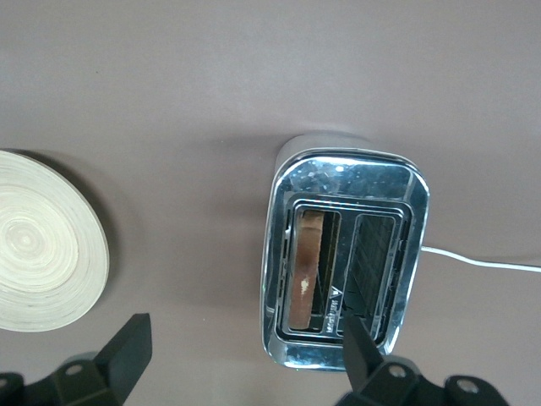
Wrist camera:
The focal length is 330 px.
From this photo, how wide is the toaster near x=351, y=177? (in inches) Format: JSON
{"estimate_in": 6.1}
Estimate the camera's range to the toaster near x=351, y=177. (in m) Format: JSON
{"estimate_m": 0.300}
